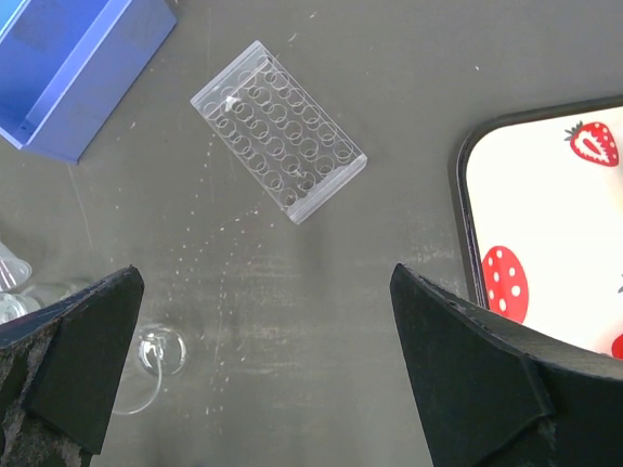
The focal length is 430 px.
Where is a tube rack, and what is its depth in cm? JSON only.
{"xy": [278, 131], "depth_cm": 36.7}
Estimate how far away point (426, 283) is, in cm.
12.5
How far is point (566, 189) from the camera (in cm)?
32.8
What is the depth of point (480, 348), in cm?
8.8
